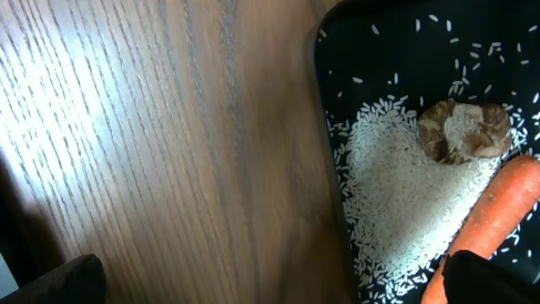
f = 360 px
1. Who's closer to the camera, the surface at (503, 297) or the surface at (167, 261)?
The surface at (503, 297)
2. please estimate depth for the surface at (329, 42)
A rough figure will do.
Roughly 21 cm
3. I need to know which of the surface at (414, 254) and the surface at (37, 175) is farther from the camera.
The surface at (414, 254)
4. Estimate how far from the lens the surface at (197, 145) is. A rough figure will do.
Roughly 22 cm
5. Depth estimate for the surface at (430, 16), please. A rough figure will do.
Roughly 22 cm
